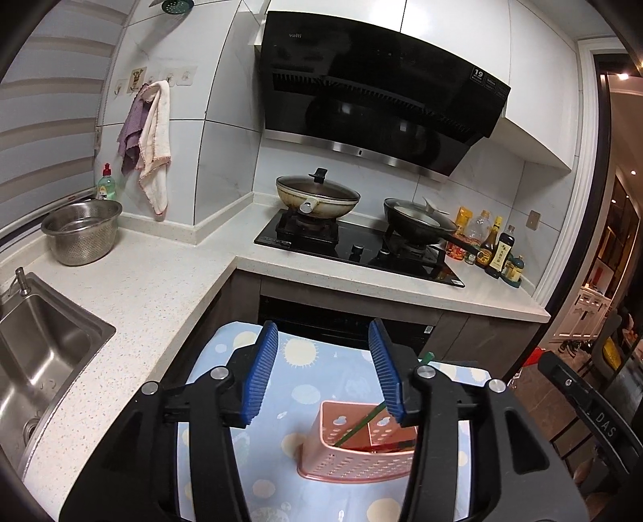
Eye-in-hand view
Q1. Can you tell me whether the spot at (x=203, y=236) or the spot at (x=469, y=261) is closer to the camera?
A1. The spot at (x=203, y=236).

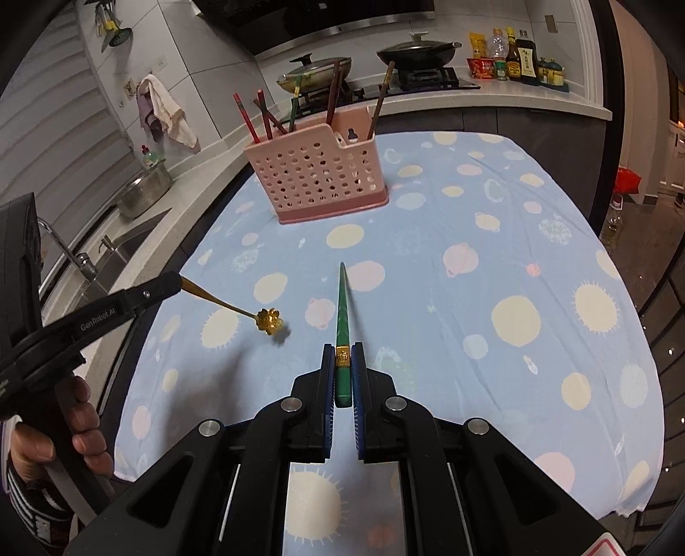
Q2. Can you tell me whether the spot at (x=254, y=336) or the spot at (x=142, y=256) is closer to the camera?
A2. The spot at (x=254, y=336).

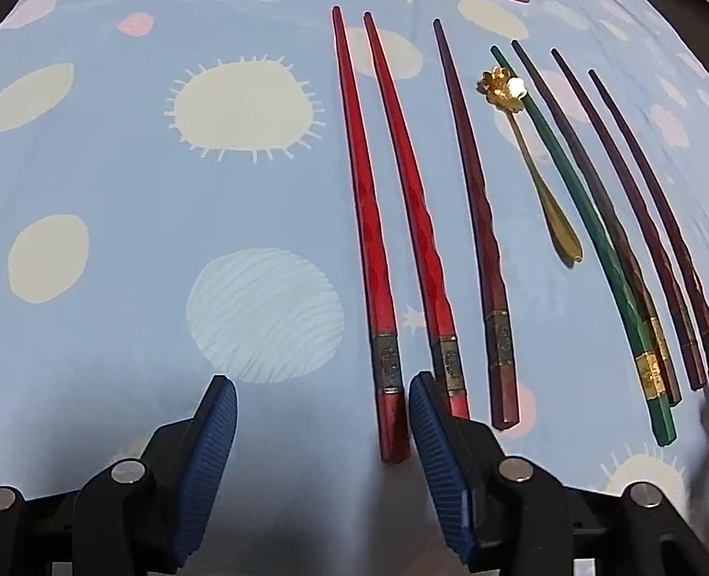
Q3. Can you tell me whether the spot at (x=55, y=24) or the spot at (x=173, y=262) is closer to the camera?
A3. The spot at (x=173, y=262).

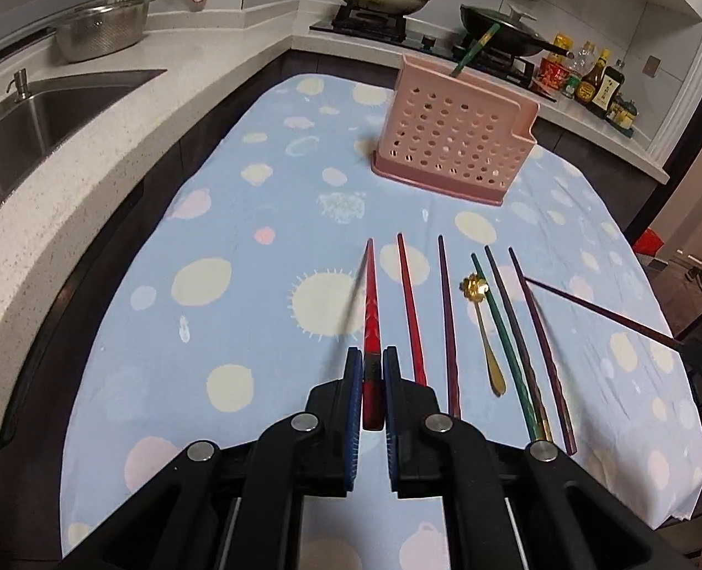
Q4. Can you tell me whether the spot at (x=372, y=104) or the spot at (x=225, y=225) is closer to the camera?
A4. The spot at (x=225, y=225).

